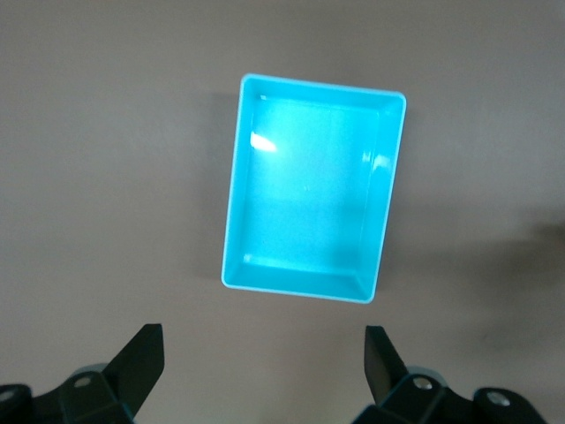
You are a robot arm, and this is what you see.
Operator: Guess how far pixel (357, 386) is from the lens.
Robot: 26.4 inches.
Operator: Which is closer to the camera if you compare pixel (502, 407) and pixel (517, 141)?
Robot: Pixel (502, 407).
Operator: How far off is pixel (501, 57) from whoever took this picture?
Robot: 23.0 inches.
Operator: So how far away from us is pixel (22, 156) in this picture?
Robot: 23.7 inches.
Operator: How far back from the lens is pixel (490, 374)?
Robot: 26.4 inches.
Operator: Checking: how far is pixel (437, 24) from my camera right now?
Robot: 22.6 inches.
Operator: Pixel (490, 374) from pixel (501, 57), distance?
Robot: 23.4 inches.
